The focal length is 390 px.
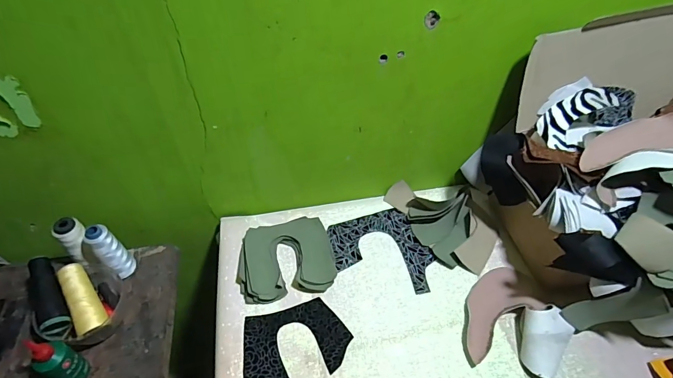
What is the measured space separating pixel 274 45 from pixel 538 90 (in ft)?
1.30

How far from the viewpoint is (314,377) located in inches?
21.08

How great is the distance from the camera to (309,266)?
63.4cm

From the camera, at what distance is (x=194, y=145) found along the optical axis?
0.59m

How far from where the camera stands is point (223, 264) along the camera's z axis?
2.115ft

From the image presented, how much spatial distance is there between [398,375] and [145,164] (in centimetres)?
49.6

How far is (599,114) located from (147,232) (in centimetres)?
82.0

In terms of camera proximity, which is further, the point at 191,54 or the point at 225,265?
the point at 225,265

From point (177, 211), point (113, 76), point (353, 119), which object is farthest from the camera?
point (177, 211)

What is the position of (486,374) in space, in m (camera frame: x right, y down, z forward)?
(0.209, 0.260, 0.535)

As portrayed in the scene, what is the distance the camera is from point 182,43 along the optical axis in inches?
19.03

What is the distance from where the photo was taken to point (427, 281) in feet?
2.08

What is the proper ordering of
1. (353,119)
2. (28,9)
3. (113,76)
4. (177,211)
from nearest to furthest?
(28,9), (113,76), (353,119), (177,211)

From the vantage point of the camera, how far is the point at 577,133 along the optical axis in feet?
1.95

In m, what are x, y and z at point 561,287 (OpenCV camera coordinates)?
(0.329, 0.146, 0.571)

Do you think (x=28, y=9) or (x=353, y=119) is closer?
(x=28, y=9)

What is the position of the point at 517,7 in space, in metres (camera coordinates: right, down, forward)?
(0.238, -0.239, 0.527)

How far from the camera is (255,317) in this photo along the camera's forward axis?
585 mm

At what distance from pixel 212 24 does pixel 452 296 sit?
0.52m

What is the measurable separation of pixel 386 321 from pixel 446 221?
8.44 inches

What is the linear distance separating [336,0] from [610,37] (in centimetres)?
40.6

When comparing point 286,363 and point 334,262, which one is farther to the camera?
point 334,262

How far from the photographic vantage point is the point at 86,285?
1.838 feet
